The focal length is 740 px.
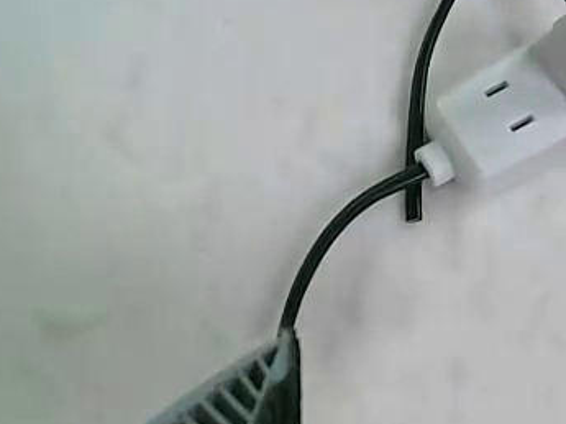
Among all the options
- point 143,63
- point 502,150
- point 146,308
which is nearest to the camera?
point 502,150

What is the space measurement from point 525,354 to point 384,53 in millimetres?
96

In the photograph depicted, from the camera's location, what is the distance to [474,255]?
19.6 centimetres

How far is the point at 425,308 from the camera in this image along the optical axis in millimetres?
193

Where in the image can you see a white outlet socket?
(517, 119)

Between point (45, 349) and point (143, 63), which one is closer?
point (45, 349)

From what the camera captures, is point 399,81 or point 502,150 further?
point 399,81

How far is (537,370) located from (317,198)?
7.5cm

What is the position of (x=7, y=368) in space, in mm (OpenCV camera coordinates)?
(-73, 42, 204)

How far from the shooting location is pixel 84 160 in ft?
0.73

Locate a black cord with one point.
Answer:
[333, 227]

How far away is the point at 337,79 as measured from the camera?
0.718 ft

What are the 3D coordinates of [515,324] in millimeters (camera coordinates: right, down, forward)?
(61, 29, 188)

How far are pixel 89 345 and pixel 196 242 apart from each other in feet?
0.13

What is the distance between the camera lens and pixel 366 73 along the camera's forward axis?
0.22 meters

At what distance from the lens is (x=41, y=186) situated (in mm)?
221

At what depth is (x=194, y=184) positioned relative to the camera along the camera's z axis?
21.4 centimetres

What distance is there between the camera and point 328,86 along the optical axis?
219mm

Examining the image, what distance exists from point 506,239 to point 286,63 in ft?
0.27
